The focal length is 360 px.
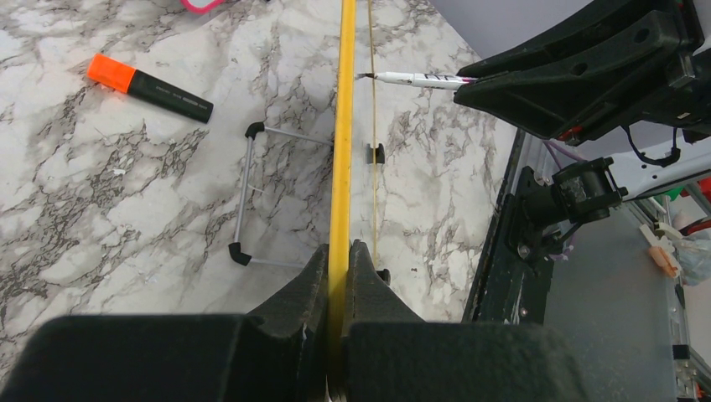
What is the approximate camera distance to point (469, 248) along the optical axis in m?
0.521

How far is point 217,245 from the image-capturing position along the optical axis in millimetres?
335

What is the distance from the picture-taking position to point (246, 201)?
36.5 centimetres

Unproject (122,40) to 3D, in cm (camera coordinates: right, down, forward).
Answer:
(-23.3, -16.3, 35.4)

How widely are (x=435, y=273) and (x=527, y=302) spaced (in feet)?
0.595

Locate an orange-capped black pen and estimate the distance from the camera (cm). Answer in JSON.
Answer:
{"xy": [149, 87], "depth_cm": 33.6}

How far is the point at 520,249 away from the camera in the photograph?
1.866 ft

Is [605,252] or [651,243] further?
[651,243]

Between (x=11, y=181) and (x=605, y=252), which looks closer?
(x=11, y=181)

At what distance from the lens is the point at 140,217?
0.309 meters

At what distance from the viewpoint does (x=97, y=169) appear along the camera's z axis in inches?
11.96

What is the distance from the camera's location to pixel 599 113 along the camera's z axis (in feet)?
0.792

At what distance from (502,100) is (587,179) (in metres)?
0.337

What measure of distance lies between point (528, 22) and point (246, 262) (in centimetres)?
69.4

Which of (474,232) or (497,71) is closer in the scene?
(497,71)

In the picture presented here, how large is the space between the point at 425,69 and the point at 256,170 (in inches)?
14.99

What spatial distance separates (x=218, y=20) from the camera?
0.424m

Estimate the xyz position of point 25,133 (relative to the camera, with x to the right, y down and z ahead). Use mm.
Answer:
(-266, -57, 286)
